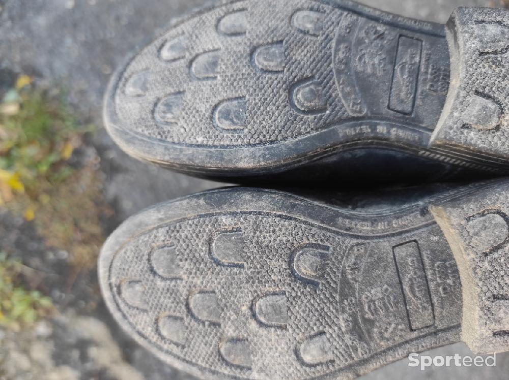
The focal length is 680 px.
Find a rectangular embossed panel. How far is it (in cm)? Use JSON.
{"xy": [414, 285], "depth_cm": 37.4}
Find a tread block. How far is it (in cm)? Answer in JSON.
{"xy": [310, 262], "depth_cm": 37.0}
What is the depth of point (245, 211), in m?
0.378
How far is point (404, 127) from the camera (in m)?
0.381
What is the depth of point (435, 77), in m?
0.383
